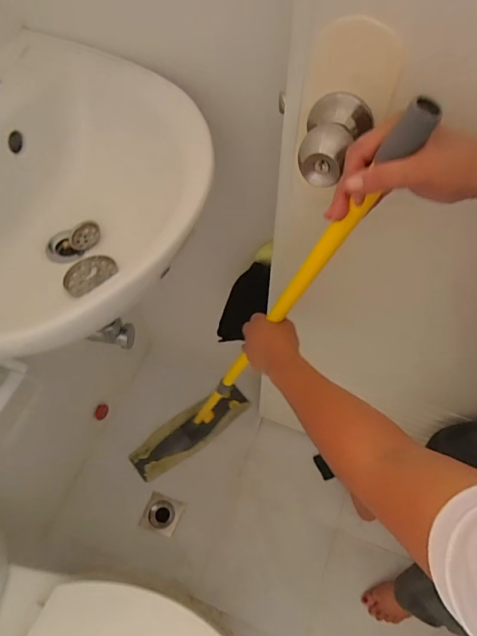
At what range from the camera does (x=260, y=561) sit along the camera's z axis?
101.6cm

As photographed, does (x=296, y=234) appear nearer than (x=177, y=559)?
Yes

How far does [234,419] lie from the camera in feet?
3.94

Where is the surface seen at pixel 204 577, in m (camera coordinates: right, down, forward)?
(-0.088, 0.682, 0.977)

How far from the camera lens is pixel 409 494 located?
0.29 meters

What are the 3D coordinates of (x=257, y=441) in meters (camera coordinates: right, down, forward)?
(0.059, 0.380, 1.183)

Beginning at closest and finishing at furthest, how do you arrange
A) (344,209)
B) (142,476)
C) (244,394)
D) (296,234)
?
(344,209), (296,234), (142,476), (244,394)

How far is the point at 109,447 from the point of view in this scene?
116.5cm

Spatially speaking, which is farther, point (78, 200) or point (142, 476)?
point (142, 476)

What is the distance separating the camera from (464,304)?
61.0 centimetres

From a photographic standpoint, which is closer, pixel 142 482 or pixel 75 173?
pixel 75 173

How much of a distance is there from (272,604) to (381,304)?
0.83 meters

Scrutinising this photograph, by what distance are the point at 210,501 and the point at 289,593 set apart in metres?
0.31

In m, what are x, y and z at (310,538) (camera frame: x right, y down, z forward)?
(0.201, 0.615, 1.054)

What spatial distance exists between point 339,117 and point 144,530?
1.07 meters

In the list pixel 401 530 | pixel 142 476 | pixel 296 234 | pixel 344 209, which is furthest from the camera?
pixel 142 476

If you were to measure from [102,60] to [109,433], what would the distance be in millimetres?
947

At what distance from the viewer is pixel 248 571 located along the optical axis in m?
1.00

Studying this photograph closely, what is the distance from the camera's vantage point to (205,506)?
1089mm

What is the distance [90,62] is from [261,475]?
1023 millimetres

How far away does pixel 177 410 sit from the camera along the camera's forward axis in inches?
50.13

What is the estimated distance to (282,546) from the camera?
40.95 inches

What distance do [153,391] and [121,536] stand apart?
428 millimetres
